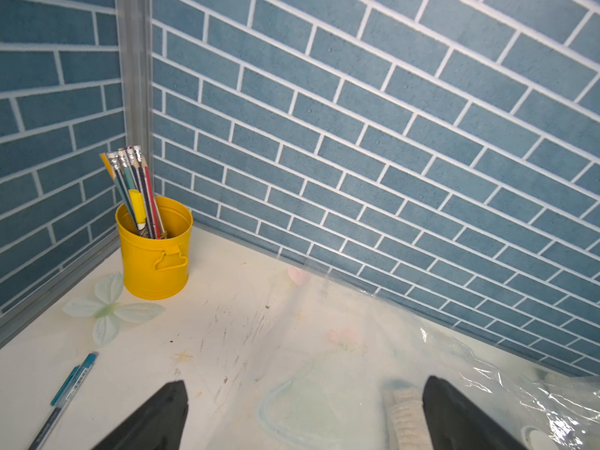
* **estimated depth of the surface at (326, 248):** 55.4 cm
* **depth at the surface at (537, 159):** 40.2 cm
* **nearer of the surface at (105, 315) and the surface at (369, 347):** the surface at (105, 315)
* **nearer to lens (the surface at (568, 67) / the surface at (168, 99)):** the surface at (568, 67)
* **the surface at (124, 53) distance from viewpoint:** 41.1 cm
